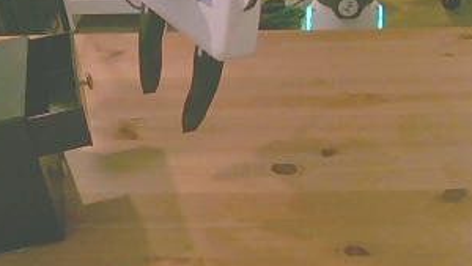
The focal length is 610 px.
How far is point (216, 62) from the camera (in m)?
0.560
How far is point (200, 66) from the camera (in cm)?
55.4
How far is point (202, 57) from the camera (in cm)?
55.0
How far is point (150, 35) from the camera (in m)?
0.628
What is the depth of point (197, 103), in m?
0.581
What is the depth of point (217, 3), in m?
0.508
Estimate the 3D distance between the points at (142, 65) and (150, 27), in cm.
4.6
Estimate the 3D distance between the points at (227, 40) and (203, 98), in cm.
9.5
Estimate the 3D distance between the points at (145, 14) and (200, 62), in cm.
11.2
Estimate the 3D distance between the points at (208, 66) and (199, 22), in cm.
4.5
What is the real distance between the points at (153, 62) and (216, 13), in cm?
15.8
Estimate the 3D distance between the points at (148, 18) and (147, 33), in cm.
1.7
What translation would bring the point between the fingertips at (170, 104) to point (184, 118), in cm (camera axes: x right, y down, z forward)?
2.0, 1.2, -4.4
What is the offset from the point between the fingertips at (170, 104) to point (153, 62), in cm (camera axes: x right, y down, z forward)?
-2.0, -4.4, 1.4
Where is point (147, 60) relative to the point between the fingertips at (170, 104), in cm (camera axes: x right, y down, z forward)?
-2.6, -4.6, 0.8
